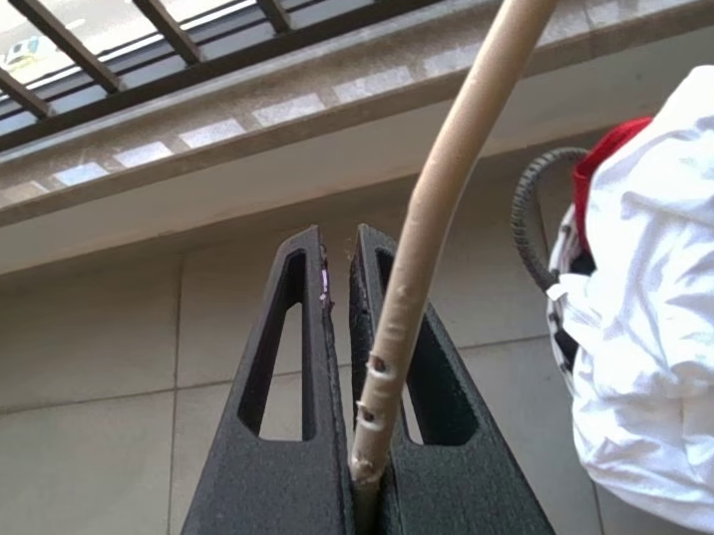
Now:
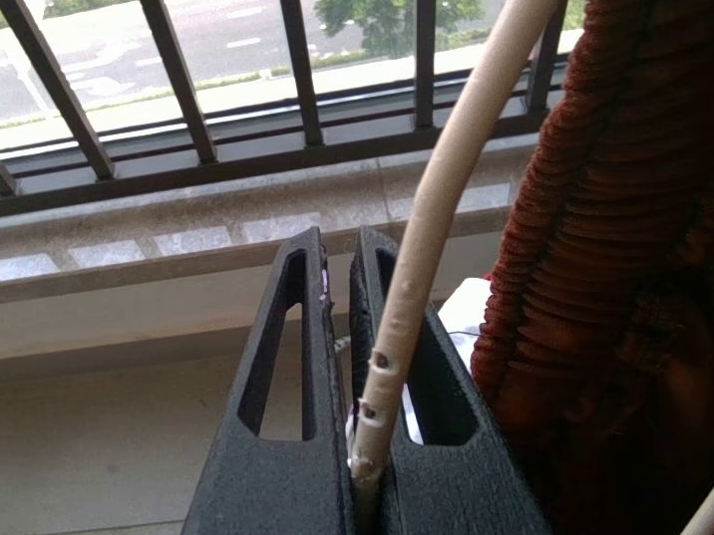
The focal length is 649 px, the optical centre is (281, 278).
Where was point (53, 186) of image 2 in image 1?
[233, 48]
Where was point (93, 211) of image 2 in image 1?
[273, 69]
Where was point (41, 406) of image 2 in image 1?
[246, 266]
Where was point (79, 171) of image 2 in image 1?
[257, 29]
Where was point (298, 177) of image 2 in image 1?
out of view
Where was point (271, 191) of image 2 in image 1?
[454, 18]
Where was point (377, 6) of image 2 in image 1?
out of view
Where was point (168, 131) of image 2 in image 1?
out of view
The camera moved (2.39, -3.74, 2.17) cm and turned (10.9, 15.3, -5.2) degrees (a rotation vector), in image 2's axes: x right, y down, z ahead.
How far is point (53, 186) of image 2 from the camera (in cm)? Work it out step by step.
In image 1: (233, 48)
Lens distortion: small
With the camera's turn undone = (233, 48) rotated by (-10.9, -15.3, 5.2) degrees = (74, 161)
Disparity in y = 161 - 186 = -25 px
Pixels from centre = 161 - 278 = -117 px
Depth = (focal length × move down - pixels from centre × move ahead) / disparity = (649 × (-3.74) - (-117) × 2.17) / (-25) = (-2427.26 - (-253.89)) / (-25) = -2173.37 / (-25) = 86.9 cm
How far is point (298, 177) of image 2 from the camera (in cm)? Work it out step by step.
In image 1: out of view, so can't triangulate
Depth by eye ≈ 87.0 cm
